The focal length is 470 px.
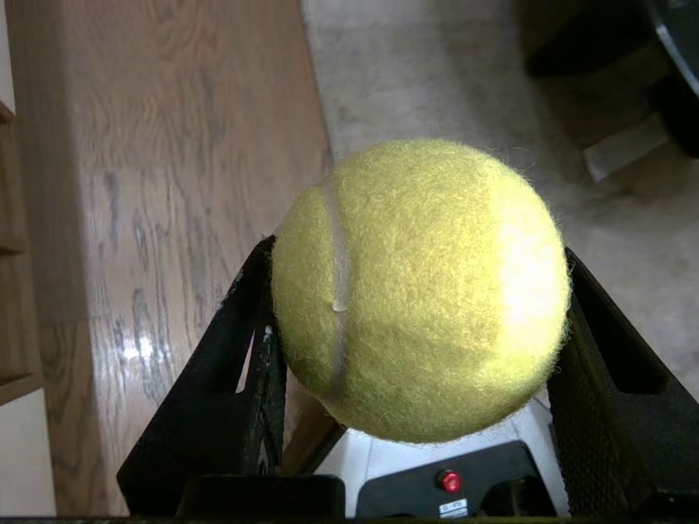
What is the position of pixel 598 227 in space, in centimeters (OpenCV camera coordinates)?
(55.0, -7.7, 104.1)

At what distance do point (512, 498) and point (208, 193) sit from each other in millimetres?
670

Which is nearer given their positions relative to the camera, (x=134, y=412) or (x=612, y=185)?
(x=134, y=412)

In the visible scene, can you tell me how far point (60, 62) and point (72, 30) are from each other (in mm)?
60

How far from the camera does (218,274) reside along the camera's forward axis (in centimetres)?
81.6

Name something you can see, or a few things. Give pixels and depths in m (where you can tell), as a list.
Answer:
- tennis ball (420, 292)
- wooden floor (179, 146): 0.820 m

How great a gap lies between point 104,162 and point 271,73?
32.5 cm

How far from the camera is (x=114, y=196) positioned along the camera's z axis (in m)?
0.784

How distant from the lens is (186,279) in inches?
31.58

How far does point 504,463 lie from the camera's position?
65.2cm

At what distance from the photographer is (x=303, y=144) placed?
34.65 inches

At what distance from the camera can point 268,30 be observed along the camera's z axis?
885mm

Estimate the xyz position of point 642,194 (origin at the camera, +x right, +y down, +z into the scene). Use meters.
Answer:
(0.681, -0.157, 1.088)

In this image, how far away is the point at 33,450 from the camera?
600mm

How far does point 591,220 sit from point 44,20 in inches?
43.13

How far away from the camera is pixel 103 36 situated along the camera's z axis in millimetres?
806

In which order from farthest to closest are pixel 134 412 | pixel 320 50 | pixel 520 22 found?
pixel 520 22 → pixel 320 50 → pixel 134 412
